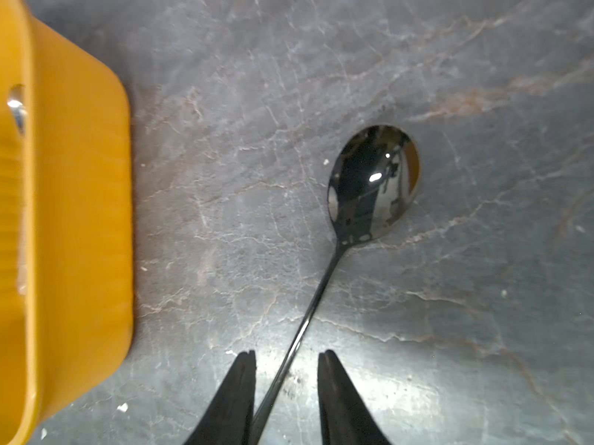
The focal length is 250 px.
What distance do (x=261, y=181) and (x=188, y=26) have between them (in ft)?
0.38

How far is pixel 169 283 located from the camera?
0.17 meters

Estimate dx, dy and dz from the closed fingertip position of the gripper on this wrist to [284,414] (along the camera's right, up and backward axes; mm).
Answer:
(-4, -54, -50)

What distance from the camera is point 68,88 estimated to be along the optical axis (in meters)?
0.14

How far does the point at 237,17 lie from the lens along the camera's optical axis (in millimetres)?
155

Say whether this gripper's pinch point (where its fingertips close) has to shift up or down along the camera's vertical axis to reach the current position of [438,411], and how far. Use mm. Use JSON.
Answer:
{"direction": "down", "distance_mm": 32}

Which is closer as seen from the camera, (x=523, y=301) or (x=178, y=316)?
(x=523, y=301)

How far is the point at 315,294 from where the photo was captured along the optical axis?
0.457 ft

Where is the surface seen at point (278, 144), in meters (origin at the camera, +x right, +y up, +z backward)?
(-0.011, 0.043, -0.146)

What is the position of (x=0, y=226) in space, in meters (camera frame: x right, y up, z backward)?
(-0.259, -0.004, -0.206)

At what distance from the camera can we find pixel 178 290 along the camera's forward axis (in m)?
0.17

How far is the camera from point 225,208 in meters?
0.16

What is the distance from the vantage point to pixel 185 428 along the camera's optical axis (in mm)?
169

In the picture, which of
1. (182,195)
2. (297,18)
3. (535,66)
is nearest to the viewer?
(535,66)

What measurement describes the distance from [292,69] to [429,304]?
0.14 m

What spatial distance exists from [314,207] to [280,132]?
46 millimetres

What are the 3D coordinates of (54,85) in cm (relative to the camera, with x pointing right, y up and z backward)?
(-13.1, 6.9, -12.8)

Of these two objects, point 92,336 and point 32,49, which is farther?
point 92,336

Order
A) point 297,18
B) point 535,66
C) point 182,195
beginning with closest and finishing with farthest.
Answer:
point 535,66 → point 297,18 → point 182,195

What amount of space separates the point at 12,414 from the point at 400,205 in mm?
270

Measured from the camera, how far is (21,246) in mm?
221

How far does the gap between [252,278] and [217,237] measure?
0.112 feet

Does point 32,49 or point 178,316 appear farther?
point 178,316

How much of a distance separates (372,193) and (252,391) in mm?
86

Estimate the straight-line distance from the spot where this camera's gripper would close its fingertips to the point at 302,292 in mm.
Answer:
49

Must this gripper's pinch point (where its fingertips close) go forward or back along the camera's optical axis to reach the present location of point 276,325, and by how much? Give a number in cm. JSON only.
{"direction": "forward", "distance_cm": 5.2}

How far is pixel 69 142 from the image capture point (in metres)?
0.14
